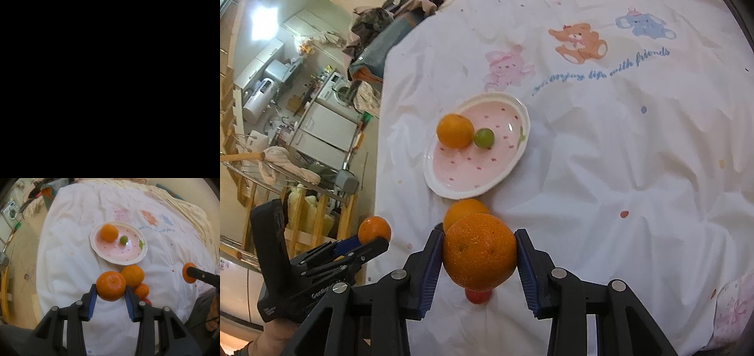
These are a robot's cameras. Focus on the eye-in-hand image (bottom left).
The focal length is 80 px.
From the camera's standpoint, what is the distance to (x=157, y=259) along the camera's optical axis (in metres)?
0.274

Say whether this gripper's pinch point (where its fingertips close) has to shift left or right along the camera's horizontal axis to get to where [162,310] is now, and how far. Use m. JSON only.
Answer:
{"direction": "right", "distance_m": 0.050}

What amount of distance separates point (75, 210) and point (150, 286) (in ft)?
1.439

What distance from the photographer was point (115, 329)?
161 millimetres

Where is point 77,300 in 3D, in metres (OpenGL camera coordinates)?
(-0.080, -0.083, -0.182)

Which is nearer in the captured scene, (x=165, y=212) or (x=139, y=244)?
(x=139, y=244)

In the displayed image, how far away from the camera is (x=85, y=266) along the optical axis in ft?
0.726

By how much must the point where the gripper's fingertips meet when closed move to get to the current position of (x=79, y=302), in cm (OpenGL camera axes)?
(-3.2, -0.2, 5.4)

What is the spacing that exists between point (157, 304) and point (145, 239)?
0.807ft

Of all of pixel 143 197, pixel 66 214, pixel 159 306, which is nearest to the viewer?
pixel 159 306

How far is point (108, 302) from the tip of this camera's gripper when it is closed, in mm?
91

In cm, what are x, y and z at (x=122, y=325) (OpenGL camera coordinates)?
(2.8, -14.6, -16.9)

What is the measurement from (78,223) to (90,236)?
0.108m

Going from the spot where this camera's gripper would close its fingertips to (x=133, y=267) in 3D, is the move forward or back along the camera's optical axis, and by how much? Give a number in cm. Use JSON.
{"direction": "forward", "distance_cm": 8.2}

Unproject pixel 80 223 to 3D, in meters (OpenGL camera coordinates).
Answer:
(-0.122, 0.174, -0.298)

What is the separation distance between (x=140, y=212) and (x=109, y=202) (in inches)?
7.48

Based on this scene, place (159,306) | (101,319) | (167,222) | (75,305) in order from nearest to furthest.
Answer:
(75,305)
(101,319)
(159,306)
(167,222)

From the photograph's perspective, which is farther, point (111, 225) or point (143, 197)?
point (143, 197)

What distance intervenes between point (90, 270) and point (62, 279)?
0.080 metres

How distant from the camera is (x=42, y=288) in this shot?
0.190 metres

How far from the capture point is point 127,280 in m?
0.205

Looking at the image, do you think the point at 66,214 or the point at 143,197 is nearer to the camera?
the point at 66,214

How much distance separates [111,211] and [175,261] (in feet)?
1.244

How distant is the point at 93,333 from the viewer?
14.9 centimetres

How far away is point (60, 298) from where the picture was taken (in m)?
0.172

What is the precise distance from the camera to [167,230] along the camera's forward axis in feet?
1.172

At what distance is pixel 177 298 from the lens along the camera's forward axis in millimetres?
196
